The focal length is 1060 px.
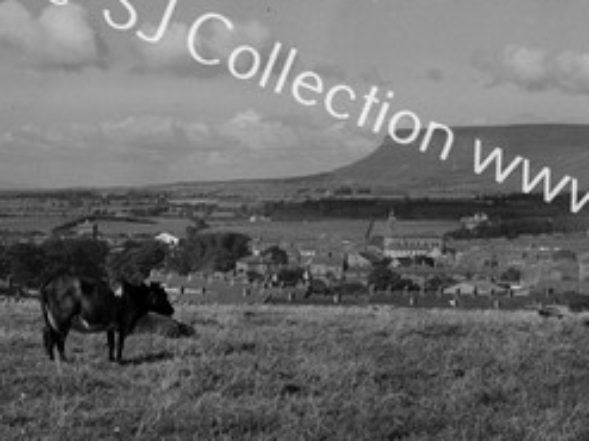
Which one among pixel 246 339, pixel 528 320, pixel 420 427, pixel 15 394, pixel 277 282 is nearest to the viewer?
pixel 420 427

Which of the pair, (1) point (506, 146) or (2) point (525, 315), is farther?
(2) point (525, 315)

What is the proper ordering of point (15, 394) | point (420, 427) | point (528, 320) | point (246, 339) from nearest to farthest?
point (420, 427) → point (15, 394) → point (246, 339) → point (528, 320)

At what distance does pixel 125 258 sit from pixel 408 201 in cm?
510

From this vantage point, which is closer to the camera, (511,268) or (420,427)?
(420,427)

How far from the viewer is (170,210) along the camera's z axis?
17.2 m

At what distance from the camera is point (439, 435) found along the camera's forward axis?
8.20 metres

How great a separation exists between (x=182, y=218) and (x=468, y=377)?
810 cm

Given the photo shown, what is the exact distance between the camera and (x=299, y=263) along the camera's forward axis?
21.6 metres

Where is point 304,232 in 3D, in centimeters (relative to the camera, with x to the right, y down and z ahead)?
(20, 22, 2001)

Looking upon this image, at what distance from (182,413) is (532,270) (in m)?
15.9

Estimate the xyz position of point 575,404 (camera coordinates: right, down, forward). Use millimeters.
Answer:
(2516, 1655, 9297)

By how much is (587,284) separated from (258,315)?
9169 millimetres

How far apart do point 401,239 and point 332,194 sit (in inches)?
184

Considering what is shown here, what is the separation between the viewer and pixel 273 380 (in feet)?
35.5

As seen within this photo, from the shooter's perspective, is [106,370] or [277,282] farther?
[277,282]

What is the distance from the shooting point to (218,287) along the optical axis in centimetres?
2117

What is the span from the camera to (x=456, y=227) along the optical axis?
2180cm

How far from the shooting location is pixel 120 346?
1272cm

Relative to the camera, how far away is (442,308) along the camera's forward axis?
2180cm

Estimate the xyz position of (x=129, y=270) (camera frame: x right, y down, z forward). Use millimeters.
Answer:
(-2237, 684, 15098)

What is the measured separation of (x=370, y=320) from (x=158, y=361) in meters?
5.62

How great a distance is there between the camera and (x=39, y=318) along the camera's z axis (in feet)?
63.6
